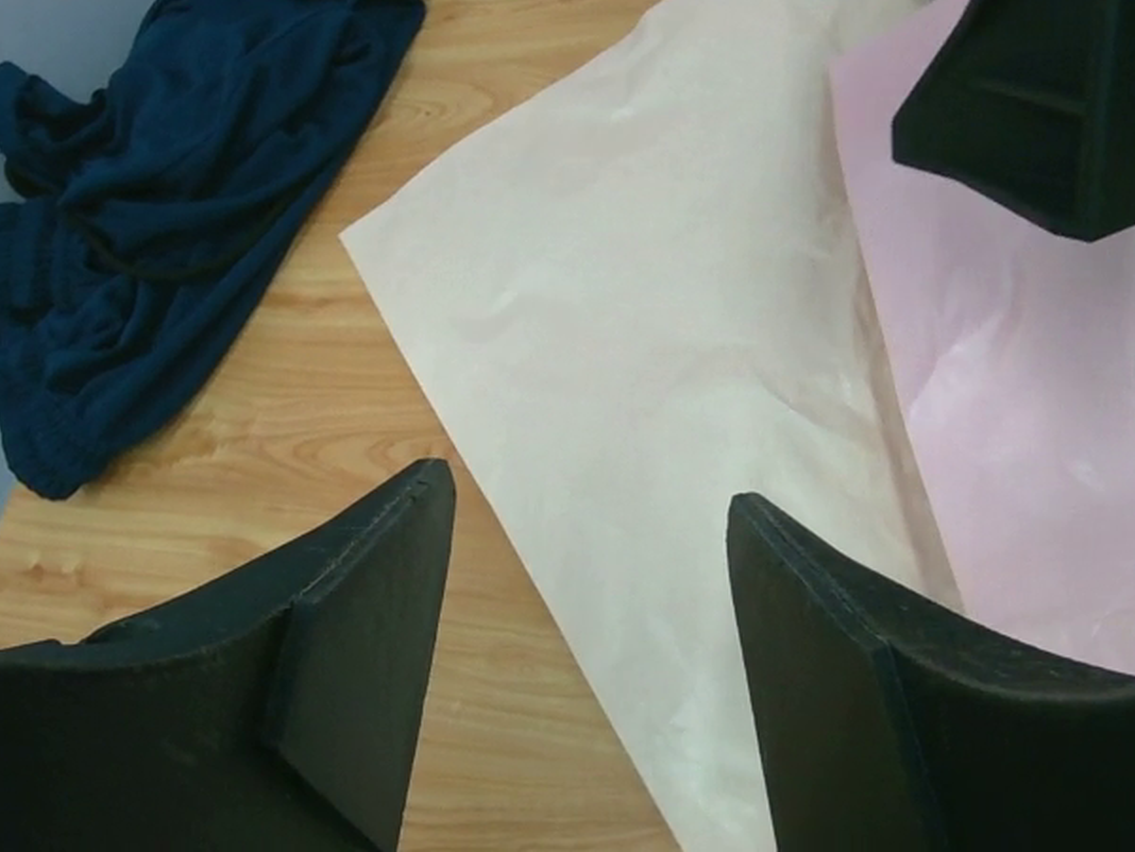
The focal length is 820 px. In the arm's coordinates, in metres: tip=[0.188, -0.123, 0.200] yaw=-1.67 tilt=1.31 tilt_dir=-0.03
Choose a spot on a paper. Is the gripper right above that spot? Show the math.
Paper: at (1132, 369)
Spot straight below the gripper: (706, 652)
Gap right in the picture ≈ 0.155 m
Gap up in the picture ≈ 0.085 m
Picture right, in the arm's axes = (cos(yaw), sin(yaw)) = (cos(-1.67), sin(-1.67)) = (-0.099, -0.995)
Picture up, in the arm's axes = (-sin(yaw), cos(yaw)) = (0.995, -0.099)
Move = gap right · picture right + gap up · picture up = 0.155 · (-0.099, -0.995) + 0.085 · (0.995, -0.099) = (0.069, -0.163) m
Goal = tip + move = (0.188, -0.123) + (0.069, -0.163) = (0.257, -0.286) m
Distance to move = √(0.069² + (-0.163)²) = 0.177 m
Lined up (within 0.02 m)? 0.177 ≥ 0.02, so no
